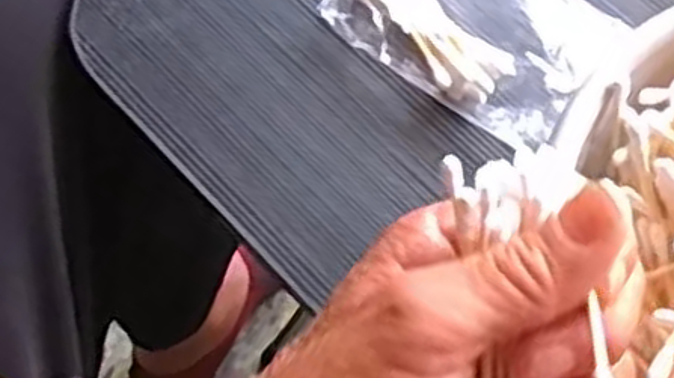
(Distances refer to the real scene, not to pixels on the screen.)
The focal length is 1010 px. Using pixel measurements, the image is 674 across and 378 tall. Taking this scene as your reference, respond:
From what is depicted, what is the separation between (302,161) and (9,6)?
0.144 meters

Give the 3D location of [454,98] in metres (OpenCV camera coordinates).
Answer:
(0.046, -0.035, 0.392)

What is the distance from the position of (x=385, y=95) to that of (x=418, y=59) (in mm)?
20

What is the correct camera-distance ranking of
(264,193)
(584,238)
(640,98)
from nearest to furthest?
(584,238), (640,98), (264,193)

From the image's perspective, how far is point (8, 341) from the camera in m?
0.398

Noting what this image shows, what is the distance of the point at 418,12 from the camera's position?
1.299 feet

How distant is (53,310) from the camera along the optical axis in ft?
1.315

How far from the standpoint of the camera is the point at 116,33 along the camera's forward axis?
1.354 ft

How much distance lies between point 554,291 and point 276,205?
16.7 cm

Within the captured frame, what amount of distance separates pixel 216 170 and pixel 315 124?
43 mm

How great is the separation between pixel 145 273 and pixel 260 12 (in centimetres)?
15.3

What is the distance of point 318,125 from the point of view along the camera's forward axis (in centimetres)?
39.7

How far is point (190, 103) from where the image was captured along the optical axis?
1.325ft

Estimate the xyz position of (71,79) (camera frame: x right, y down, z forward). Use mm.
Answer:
(-110, -46, 419)

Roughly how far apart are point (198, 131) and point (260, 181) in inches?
1.29

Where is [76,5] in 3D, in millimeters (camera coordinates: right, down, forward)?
(-108, -76, 415)

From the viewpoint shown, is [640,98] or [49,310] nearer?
[640,98]

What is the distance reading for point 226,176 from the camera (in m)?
0.392

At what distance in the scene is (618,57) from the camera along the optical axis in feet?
1.075

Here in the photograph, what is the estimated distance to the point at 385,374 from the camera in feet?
0.780

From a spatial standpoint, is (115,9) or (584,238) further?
(115,9)

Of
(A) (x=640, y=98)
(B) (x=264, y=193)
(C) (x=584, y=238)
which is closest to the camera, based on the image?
(C) (x=584, y=238)
